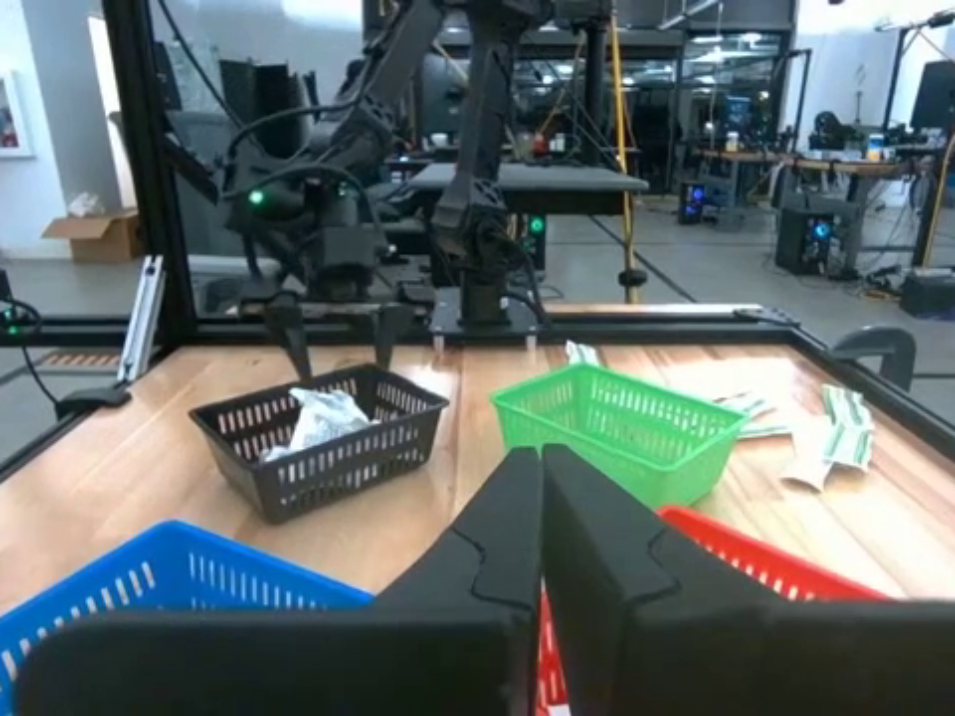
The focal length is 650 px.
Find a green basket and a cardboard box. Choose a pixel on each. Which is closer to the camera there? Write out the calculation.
Green basket: at (653, 436), depth: about 50.5 cm
Cardboard box: at (104, 237), depth: about 399.8 cm
Compare the depths: 50.5 < 399.8
Closer to the camera: green basket
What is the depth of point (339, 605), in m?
0.28
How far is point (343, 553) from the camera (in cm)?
39.5
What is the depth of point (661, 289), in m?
3.42
